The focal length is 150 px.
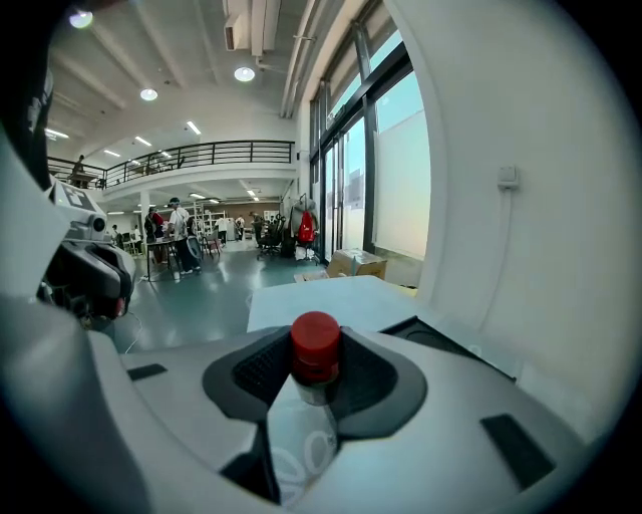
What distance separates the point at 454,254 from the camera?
22.48 inches

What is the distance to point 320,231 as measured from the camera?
3254mm

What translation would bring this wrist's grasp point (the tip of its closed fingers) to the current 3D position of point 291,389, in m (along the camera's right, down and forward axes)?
(-0.043, 0.196, 0.114)

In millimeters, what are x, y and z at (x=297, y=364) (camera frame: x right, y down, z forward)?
(-14, 74, 87)

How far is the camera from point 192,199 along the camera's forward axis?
4.323m

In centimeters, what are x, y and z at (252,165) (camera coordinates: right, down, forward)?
(-202.1, -269.5, 400.2)

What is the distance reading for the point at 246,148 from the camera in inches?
154.49

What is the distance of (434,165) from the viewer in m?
0.593

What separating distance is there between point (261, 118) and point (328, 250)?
4881mm

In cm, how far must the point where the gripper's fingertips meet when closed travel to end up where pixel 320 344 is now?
2.7

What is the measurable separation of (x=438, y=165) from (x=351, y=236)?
1653 millimetres

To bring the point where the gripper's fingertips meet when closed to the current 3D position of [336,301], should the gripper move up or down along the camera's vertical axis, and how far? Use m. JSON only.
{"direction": "down", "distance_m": 0.122}

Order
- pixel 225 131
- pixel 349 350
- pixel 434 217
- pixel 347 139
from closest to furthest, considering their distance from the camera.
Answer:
pixel 349 350 → pixel 434 217 → pixel 347 139 → pixel 225 131

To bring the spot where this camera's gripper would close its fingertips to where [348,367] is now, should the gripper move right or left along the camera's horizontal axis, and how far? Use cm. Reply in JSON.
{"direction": "right", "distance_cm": 2.6}

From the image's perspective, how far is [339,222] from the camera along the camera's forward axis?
247.0 cm

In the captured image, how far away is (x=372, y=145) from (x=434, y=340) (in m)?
1.970

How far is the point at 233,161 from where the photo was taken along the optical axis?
12.887 feet

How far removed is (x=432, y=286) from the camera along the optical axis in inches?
26.84

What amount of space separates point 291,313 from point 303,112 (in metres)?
5.216

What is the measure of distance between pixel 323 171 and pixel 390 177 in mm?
2032

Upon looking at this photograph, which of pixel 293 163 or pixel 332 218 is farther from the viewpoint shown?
pixel 293 163

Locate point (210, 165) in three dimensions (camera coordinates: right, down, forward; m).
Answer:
(-3.273, -2.671, 3.591)

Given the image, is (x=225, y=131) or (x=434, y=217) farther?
(x=225, y=131)

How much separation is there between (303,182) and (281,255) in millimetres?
2091

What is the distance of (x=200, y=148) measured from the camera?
135.49 inches

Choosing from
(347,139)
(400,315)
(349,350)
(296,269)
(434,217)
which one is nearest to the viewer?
(349,350)
